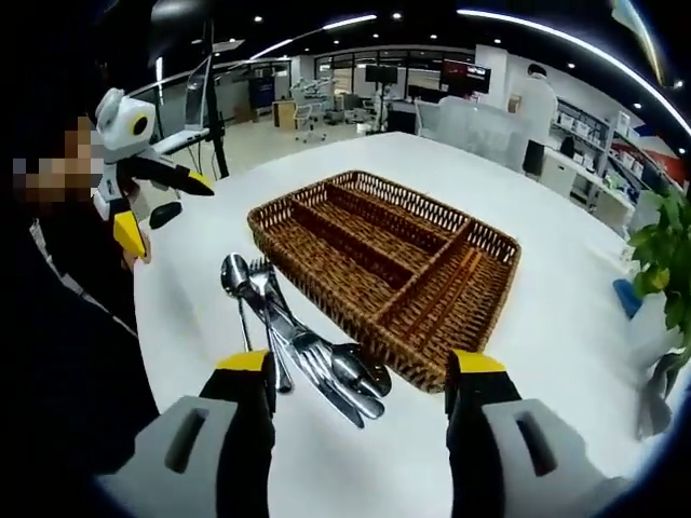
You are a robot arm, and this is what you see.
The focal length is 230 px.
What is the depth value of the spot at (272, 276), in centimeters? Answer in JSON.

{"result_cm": 29.0}

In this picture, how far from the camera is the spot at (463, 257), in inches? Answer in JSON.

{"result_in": 12.8}

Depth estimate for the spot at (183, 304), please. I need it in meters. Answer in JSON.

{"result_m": 0.246}

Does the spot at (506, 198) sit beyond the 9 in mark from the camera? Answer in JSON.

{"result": true}

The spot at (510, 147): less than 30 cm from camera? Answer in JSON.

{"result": false}

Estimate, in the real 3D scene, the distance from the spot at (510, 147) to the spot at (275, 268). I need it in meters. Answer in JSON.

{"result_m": 1.062}

